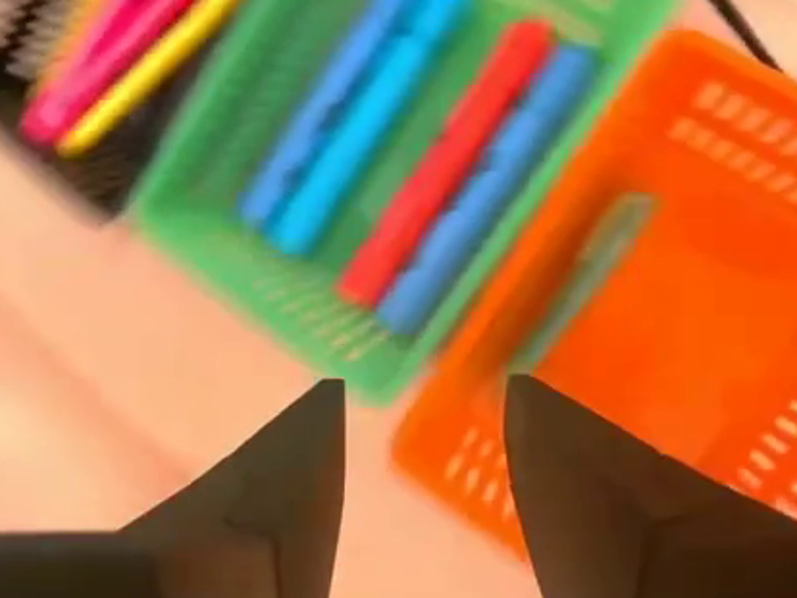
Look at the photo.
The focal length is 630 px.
Question: If some code reports x(the yellow marker at (214,4)) > x(the blue marker at (549,102)) for this photo, which way across the image, right or left, does its x-axis run?
Answer: left

Question: For the blue marker at (549,102) to have a smaller x coordinate than the yellow marker at (214,4), which way must the x-axis increase across the image: left or right?
Answer: left

Question: If you stood opposite the camera facing the lens, which side is the orange bin at (774,343) on, left or right?
Answer: left

